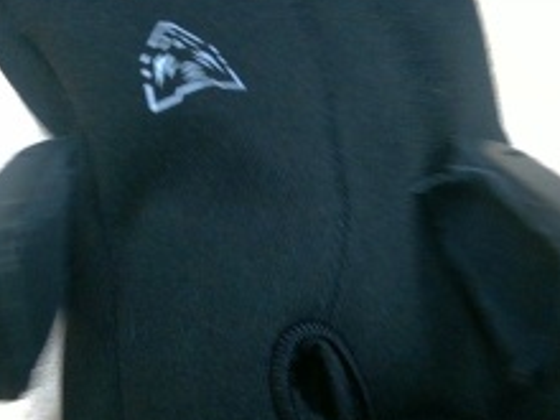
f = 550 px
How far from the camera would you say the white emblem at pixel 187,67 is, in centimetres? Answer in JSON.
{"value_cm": 11.3}
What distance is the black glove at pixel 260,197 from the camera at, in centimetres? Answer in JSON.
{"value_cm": 10.1}
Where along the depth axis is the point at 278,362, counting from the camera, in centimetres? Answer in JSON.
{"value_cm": 9.3}
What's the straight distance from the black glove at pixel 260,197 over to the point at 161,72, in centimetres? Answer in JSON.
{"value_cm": 3.5}
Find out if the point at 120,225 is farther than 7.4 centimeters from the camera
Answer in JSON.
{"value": true}
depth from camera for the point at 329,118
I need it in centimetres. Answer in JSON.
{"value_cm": 11.3}
